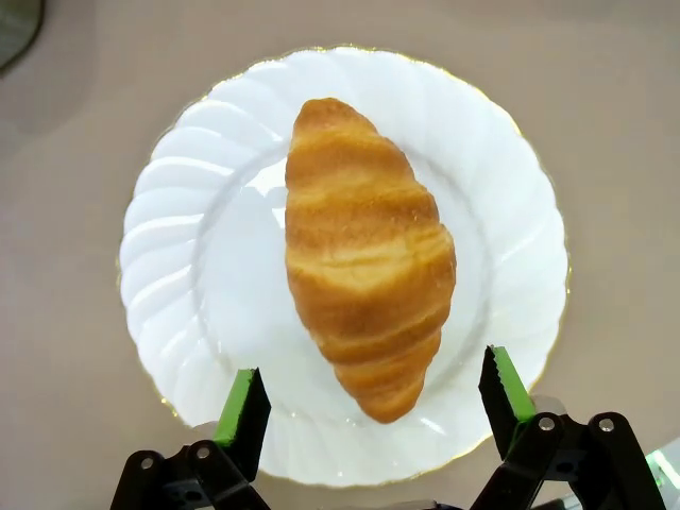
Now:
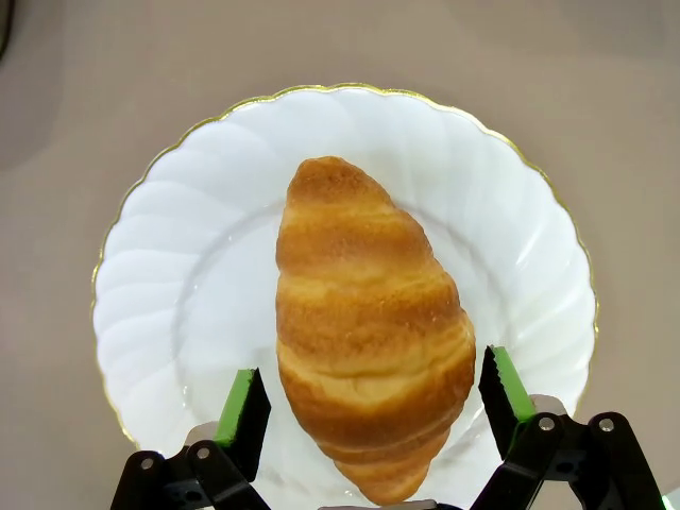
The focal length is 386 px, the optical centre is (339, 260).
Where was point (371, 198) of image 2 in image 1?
[361, 125]
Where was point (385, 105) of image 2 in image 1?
[370, 62]
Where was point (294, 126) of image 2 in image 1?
[299, 80]
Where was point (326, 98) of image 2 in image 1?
[324, 58]
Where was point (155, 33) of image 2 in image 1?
[183, 15]
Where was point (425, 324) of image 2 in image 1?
[408, 220]
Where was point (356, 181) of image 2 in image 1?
[349, 112]
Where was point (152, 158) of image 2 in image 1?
[180, 114]
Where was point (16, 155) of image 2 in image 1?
[53, 120]
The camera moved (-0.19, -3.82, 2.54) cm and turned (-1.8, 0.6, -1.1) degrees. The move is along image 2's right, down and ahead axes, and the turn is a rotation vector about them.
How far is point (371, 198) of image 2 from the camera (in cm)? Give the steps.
Same point in image 1: (361, 125)
Lens distortion: small
With the camera's turn undone = (361, 125) rotated by (1.8, -0.6, 1.1) degrees = (360, 112)
Disparity in y = 112 − 198 = -86 px
Pixels from centre = 112 − 260 = -148 px
Depth = (focal length × move down − pixels from centre × move ahead) / disparity = (386 × (-3.82) − (-148) × 2.54) / (-86) = (-1474.52 − (-375.92)) / (-86) = -1098.6 / (-86) = 12.8 cm
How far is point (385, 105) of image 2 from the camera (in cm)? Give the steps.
Same point in image 1: (370, 62)
Lens distortion: too large to triangulate
Estimated depth ≈ 12.7 cm
